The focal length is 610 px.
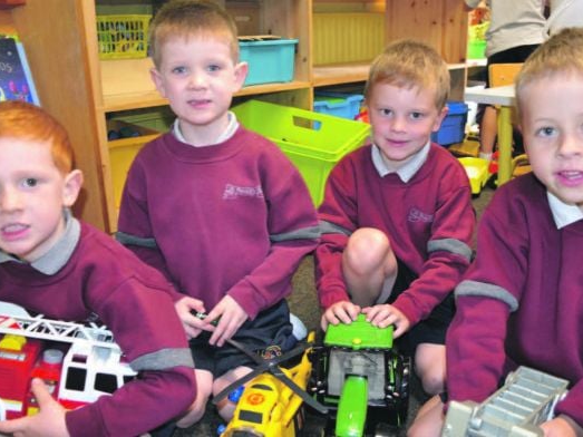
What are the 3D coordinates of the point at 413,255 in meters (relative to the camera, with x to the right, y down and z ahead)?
(0.27, 0.08, 1.37)

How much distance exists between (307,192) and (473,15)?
3.44 m

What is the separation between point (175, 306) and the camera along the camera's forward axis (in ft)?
3.86

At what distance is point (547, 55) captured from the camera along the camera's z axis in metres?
0.94

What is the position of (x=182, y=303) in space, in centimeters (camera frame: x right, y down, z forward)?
(-21, 16, 118)

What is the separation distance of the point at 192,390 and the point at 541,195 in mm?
634

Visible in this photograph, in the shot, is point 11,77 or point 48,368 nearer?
point 48,368

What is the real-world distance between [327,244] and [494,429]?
2.27ft

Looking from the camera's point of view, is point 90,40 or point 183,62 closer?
point 183,62

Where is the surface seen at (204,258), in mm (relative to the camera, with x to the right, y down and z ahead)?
(-173, 79, 1219)

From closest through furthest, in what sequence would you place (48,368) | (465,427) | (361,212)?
(465,427)
(48,368)
(361,212)

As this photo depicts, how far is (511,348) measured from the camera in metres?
1.03

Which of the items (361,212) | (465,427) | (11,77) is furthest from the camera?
(11,77)

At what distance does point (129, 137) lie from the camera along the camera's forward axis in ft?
7.07

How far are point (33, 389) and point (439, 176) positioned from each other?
90 centimetres

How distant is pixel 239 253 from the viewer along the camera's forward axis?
122 cm

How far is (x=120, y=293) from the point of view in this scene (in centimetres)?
96

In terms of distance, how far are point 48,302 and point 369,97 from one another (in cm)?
82

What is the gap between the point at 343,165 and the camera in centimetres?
145

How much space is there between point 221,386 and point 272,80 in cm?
147

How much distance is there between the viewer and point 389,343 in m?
1.05

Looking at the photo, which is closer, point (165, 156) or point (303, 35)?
point (165, 156)

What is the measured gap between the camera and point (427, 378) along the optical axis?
1239 mm
